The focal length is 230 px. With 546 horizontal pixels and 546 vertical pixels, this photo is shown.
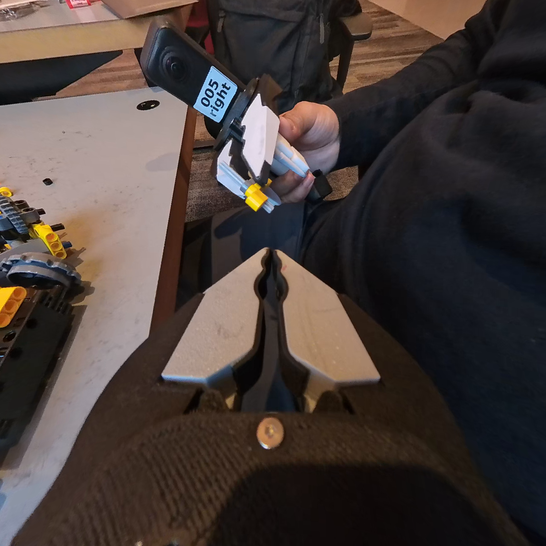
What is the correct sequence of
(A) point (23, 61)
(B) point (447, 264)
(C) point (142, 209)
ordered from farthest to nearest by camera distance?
(A) point (23, 61), (C) point (142, 209), (B) point (447, 264)

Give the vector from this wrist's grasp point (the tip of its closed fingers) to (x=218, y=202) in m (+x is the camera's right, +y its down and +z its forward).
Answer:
(-0.289, -0.359, 1.059)

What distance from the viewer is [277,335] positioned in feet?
0.722

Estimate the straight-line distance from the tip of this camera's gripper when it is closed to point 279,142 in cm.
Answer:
8.4

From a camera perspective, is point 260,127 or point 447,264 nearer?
point 447,264

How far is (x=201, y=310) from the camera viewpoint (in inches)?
3.43

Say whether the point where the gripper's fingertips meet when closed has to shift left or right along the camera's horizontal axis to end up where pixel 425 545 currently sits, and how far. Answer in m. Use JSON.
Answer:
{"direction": "right", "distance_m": 0.025}

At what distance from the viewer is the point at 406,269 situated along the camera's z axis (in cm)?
11.7

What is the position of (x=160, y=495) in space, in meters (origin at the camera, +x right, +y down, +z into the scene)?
(-0.020, 0.040, 0.041)

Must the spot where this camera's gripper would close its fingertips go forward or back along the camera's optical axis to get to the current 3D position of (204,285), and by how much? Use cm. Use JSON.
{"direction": "forward", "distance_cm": 14.9}

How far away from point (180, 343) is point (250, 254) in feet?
0.760

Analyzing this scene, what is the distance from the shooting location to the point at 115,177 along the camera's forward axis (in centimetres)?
25.2

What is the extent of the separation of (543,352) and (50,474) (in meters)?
0.218

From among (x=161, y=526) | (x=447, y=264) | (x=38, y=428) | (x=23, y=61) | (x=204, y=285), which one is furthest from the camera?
(x=23, y=61)

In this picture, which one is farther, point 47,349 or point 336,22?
point 336,22

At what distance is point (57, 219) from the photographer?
21.8 cm

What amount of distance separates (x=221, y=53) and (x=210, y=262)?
77.9 cm

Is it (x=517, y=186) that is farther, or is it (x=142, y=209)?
(x=142, y=209)

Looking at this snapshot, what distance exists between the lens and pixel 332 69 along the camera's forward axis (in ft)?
6.394

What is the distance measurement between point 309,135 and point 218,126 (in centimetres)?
91.9

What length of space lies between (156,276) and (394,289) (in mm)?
163

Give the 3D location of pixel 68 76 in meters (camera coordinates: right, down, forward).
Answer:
(-0.353, -0.338, 0.395)

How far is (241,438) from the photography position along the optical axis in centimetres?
4.9

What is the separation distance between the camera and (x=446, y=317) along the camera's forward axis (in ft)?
0.334

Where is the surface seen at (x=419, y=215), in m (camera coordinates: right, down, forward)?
(0.072, -0.028, 0.112)

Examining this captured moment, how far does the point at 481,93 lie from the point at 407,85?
0.602ft

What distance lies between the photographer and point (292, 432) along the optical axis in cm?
5.0
